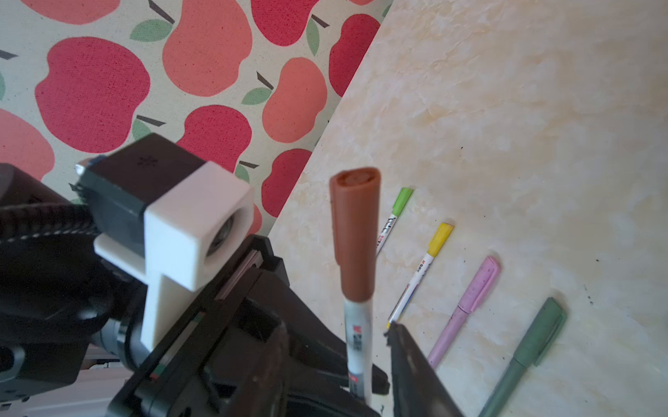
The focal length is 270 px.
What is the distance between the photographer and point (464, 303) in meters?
0.285

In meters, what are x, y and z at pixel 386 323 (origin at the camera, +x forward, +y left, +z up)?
(0.352, -0.066, -0.132)

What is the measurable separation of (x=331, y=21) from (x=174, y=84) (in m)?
0.353

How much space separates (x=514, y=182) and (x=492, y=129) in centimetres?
7.1

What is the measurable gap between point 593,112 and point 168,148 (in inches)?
13.75

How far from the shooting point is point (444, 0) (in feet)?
1.448

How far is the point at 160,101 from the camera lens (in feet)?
1.651

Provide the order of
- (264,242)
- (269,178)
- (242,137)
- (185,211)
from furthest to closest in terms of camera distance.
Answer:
1. (269,178)
2. (242,137)
3. (264,242)
4. (185,211)

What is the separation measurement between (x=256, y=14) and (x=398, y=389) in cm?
61.7

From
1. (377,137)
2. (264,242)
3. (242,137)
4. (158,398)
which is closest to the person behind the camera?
(158,398)

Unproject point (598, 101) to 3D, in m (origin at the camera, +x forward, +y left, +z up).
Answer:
(0.249, -0.253, 0.096)

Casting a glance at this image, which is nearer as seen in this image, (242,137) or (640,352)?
(640,352)

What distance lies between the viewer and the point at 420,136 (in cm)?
40.0

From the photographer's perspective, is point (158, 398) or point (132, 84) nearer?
point (158, 398)

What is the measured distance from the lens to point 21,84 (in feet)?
1.355

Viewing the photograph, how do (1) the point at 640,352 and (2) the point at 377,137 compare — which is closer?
(1) the point at 640,352

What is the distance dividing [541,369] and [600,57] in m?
0.282

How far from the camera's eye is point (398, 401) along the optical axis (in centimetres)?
8.1

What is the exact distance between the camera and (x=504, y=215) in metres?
0.287

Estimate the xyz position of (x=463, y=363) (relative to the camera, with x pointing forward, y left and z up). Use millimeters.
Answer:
(282, -129, -143)

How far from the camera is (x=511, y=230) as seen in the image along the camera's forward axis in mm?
279

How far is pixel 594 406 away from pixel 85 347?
0.362 meters

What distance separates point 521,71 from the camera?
0.311 m
